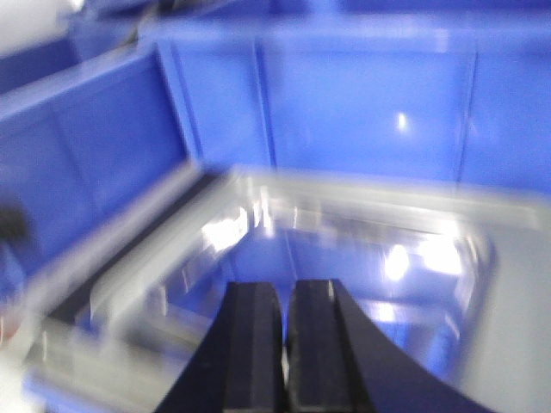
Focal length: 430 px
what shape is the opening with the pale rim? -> roughly rectangular
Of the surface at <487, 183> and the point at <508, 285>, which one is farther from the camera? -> the surface at <487, 183>
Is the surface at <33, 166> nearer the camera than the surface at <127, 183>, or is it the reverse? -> the surface at <33, 166>
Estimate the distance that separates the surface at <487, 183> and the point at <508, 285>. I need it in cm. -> 11.7 cm
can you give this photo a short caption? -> blurry view into a shiny blue bin
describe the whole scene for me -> the view is very blurry and shows a pale grey rim around a shiny blue recess, with tall blue walls behind it and to the left. two dark gripper fingers poke up from the bottom edge. bright glare spots reflect off the blue surfaces.
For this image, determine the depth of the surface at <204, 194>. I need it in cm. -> 48.8 cm
